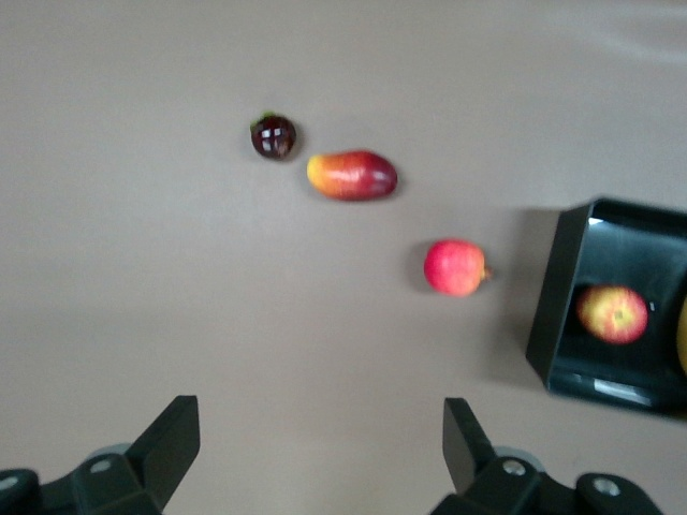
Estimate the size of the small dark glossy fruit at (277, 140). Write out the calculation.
True size ~ 5.8 cm
Opposite edges: (257, 120), (289, 152)
Apparent size = sqrt((289 - 257)**2 + (152 - 120)**2) = 45 px
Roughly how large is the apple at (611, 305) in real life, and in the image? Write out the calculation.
True size ~ 7.5 cm
Opposite edges: (611, 284), (611, 343)
Apparent size = 343 - 284 = 59 px
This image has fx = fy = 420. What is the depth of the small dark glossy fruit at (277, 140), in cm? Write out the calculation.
Depth = focal length * true size / apparent size = 420 * 5.8 / 45 = 54.1 cm
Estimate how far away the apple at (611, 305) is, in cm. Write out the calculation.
Depth = focal length * true size / apparent size = 420 * 7.5 / 59 = 53.4 cm
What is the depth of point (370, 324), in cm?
60.7
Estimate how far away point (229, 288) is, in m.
0.621
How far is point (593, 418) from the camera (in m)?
0.596
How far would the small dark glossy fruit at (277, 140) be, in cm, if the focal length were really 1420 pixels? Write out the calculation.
Depth = focal length * true size / apparent size = 1420 * 5.8 / 45 = 183.0 cm
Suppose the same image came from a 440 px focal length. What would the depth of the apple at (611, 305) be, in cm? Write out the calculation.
Depth = focal length * true size / apparent size = 440 * 7.5 / 59 = 55.9 cm
